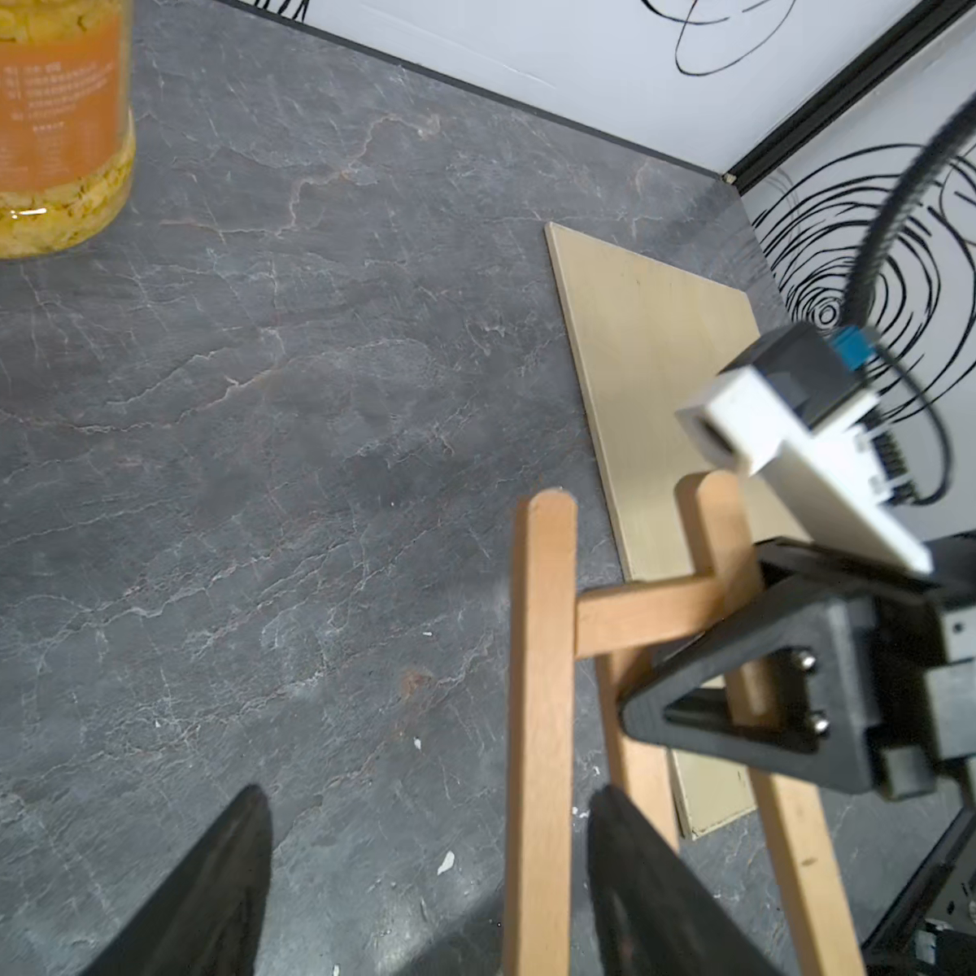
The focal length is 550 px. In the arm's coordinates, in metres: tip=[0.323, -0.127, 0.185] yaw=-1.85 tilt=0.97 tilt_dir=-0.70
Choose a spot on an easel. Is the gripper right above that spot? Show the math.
Easel: at (609, 621)
Going straight down, the gripper lands at: (226, 761)
Gap right in the image: about 0.095 m
Gap up in the image: about 0.043 m
Image right, in the arm's axes = (cos(yaw), sin(yaw)) = (cos(-1.85), sin(-1.85)) = (-0.276, -0.961)
Image up, in the arm's axes = (-sin(yaw), cos(yaw)) = (0.961, -0.276)
Move = gap right * image right + gap up * image up = 0.095 * (-0.276, -0.961) + 0.043 * (0.961, -0.276) = (0.015, -0.103) m
Target = tip + move = (0.323, -0.127) + (0.015, -0.103) = (0.338, -0.230) m
Distance to move = sqrt(0.015^2 + (-0.103)^2) = 0.104 m
Lined up (within 0.02 m)? 0.104 >= 0.02, so no
